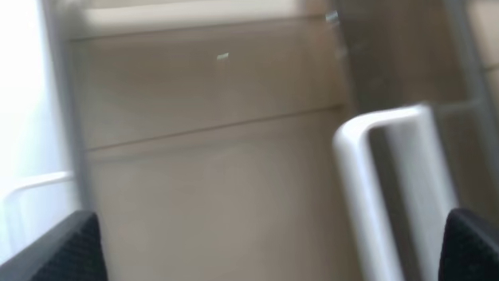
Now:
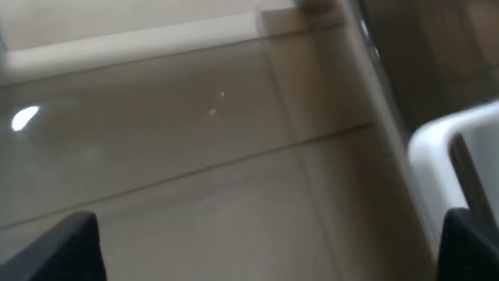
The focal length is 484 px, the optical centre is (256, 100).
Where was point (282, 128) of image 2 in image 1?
[304, 97]
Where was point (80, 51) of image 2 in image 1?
[146, 15]
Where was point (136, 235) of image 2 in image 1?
[179, 170]
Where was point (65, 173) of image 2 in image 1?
[128, 114]
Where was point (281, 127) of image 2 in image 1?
[303, 96]
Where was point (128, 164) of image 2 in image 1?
[177, 112]
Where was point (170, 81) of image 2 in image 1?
[216, 48]
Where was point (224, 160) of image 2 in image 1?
[253, 118]
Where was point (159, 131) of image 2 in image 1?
[204, 88]
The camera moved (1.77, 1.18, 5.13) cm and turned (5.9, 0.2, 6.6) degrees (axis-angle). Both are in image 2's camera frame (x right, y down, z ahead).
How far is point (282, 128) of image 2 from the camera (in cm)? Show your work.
In image 1: (304, 97)
Lens distortion: small
Without the rotation = (304, 97) rotated by (-5.9, -0.2, -6.6) degrees = (305, 141)
Disparity in x = 305 - 282 = 23 px
Pixels from centre = 305 - 256 = 49 px
Depth = (focal length × move right - pixels from centre × move ahead) / disparity = (484 × 1.77 - 49 × 5.13) / 23 = (856.68 - 251.37) / 23 = 605.31 / 23 = 26.3 cm
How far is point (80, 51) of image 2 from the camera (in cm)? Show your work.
In image 1: (146, 15)
Lens distortion: small
Without the rotation = (146, 15) rotated by (-5.9, -0.2, -6.6) degrees = (139, 79)
Disparity in x = 139 - 80 = 59 px
Pixels from centre = 139 - 256 = -117 px
Depth = (focal length × move right - pixels from centre × move ahead) / disparity = (484 × 1.77 - (-117) × 5.13) / 59 = (856.68 - (-600.21)) / 59 = 1456.89 / 59 = 24.7 cm
